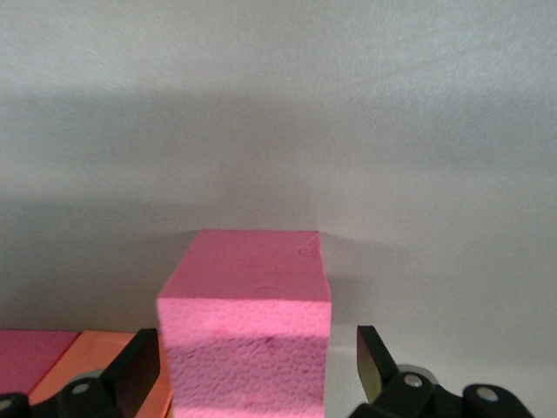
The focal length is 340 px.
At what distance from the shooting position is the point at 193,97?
0.145 m

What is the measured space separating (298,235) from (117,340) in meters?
0.115

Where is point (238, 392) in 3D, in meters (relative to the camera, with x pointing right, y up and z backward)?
(-0.015, -0.064, -0.119)

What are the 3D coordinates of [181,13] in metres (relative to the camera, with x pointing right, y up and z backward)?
(-0.040, 0.079, -0.134)

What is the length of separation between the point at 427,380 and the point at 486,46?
0.131 m

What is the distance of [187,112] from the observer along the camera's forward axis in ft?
0.482

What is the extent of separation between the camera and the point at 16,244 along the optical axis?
0.168 metres

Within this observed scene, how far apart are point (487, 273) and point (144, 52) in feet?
0.630

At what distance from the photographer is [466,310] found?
0.178 m

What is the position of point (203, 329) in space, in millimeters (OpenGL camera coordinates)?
(-25, -39, -110)

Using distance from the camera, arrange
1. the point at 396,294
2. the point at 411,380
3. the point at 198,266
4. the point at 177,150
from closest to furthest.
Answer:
the point at 411,380 → the point at 198,266 → the point at 177,150 → the point at 396,294

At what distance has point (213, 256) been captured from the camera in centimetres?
13.7

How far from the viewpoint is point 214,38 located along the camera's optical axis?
0.451 ft

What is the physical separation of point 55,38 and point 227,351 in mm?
143

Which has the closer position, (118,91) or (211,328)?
(211,328)

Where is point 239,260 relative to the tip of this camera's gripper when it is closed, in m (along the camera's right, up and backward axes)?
(-0.005, 0.040, 0.030)

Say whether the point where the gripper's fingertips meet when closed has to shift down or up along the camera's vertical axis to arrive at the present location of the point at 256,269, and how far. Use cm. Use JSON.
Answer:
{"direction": "up", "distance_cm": 3.8}

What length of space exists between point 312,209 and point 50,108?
12.5cm

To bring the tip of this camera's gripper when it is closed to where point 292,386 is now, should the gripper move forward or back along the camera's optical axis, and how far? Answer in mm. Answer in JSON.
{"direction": "back", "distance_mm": 46}

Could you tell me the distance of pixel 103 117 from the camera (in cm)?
14.8

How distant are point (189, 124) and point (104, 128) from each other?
0.127 feet

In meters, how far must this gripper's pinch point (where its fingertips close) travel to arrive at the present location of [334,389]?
0.070

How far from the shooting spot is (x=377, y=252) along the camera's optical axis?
0.168 metres

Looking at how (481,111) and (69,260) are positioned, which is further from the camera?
(69,260)

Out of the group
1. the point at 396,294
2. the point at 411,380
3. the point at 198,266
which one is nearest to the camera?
the point at 411,380

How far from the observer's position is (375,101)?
0.144m
